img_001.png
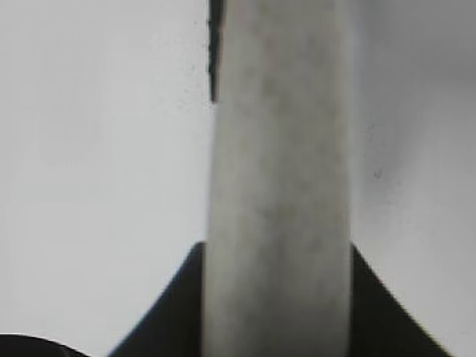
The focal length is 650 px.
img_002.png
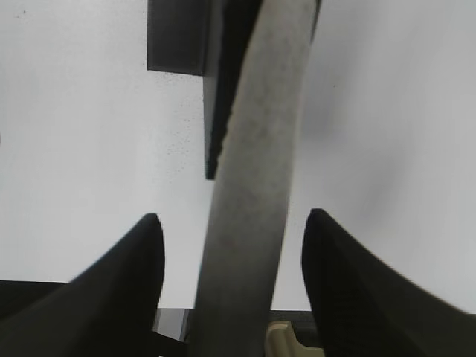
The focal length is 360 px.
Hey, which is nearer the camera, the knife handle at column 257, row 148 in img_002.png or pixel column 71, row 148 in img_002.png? The nearer one is the knife handle at column 257, row 148 in img_002.png.
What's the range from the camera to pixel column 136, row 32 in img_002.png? It's roughly 19.2 centimeters from the lens.
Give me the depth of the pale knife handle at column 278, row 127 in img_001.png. It's about 7.5 centimeters away.
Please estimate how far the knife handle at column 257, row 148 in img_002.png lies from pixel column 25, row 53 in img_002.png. ~17.3 centimeters
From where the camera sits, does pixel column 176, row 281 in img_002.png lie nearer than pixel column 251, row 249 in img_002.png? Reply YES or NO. NO
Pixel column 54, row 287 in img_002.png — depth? The depth is 27.0 centimeters.
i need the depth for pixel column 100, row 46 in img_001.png 23.2 centimeters or so.
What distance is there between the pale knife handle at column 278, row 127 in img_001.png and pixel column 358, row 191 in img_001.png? Around 19.4 centimeters.
